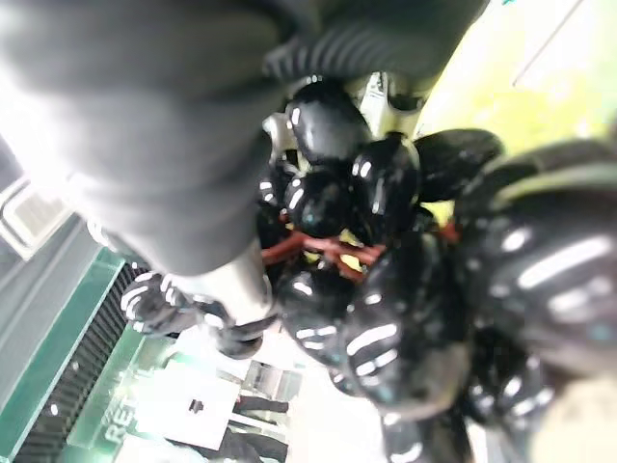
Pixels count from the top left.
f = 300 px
Input: the depth at the spot at (180, 278)? Reply in plain English.
Output: 8.1 centimeters from the camera.
Input: Tell me how far it is between the spot at (480, 233) and the spot at (180, 278). Reply in plain English.
Output: My estimate is 7.2 centimeters.
Input: Seen from the camera, which is farther off, the spot at (416, 225) or the spot at (370, 371)? Reply in plain English.
Output: The spot at (416, 225), I'd say.
Input: what is distance of the spot at (176, 19) to the camera
Reply in plain English.
Output: 4.1 centimeters or so.
Input: What's the camera depth reading for the spot at (480, 233)? Reply in plain English.
Output: Looks like 6.2 centimeters.
Input: Can you tell how far the spot at (244, 91) is from the camera? Reply in plain English.
Output: 5.4 centimeters or so.
